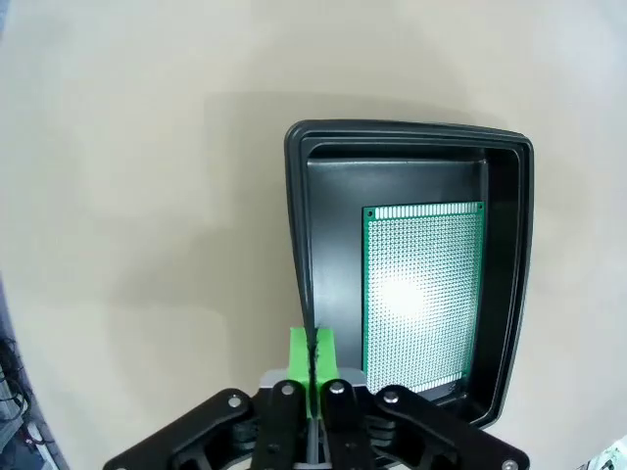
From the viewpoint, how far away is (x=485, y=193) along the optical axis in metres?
0.174

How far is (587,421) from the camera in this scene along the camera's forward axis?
0.272 meters

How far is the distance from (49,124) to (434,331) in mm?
246

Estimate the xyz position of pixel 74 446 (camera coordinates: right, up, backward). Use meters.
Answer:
(-0.179, -0.154, -0.186)

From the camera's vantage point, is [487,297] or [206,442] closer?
[206,442]

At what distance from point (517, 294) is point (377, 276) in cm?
8.1

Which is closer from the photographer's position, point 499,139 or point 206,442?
point 206,442

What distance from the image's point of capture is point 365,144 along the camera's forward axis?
5.44 inches

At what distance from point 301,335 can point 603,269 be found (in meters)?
0.272

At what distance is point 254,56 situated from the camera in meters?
0.165

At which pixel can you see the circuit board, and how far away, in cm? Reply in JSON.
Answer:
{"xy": [422, 294], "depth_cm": 17.6}

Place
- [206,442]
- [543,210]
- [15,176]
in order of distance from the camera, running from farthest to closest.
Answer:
[543,210], [15,176], [206,442]

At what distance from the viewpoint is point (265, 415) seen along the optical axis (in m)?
0.093

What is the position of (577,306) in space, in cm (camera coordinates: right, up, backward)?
(21.8, -5.6, -23.1)

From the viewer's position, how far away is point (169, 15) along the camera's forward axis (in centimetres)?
15.3

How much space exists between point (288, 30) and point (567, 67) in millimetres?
208

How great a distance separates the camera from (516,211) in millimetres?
162

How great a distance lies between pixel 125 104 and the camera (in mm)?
158
